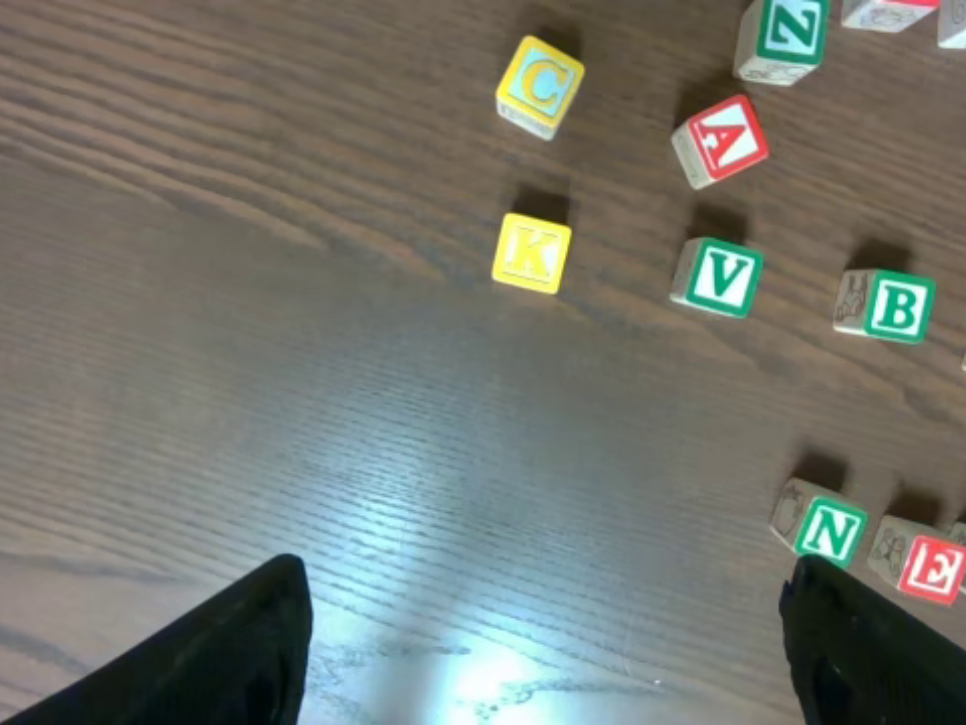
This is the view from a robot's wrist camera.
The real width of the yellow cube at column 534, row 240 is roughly 0.030 meters.
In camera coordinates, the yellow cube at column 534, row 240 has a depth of 0.287 meters.
